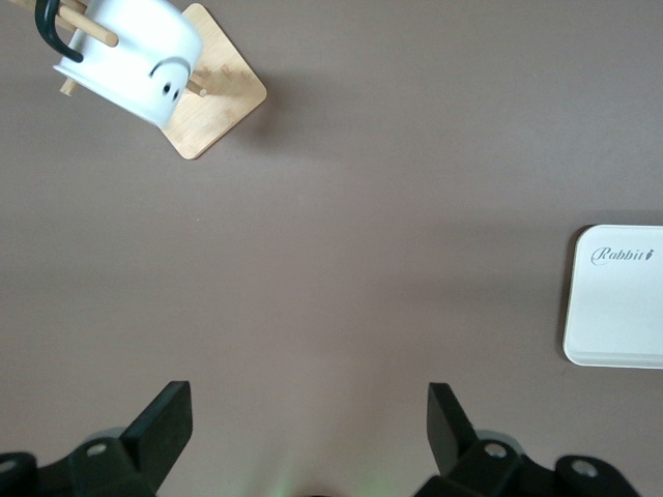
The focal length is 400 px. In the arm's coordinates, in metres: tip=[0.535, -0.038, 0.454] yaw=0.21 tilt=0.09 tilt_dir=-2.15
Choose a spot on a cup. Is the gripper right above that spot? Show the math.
Cup: pixel (141, 75)
Where the gripper would land: (347, 247)
Gap right in the image ~ -0.150 m
Gap up in the image ~ 0.181 m
Image right, in the arm's axes = (cos(yaw), sin(yaw)) = (cos(0.21), sin(0.21)) = (0.978, 0.208)
Image up, in the arm's axes = (-sin(yaw), cos(yaw)) = (-0.208, 0.978)
Move = gap right * image right + gap up * image up = -0.150 * (0.978, 0.208) + 0.181 * (-0.208, 0.978) = (-0.184, 0.146) m
Goal = tip + move = (0.535, -0.038) + (-0.184, 0.146) = (0.351, 0.108) m
Length of the move = sqrt((-0.184)**2 + 0.146**2) = 0.235 m
Lined up (within 0.02 m)? 0.235 >= 0.02, so no
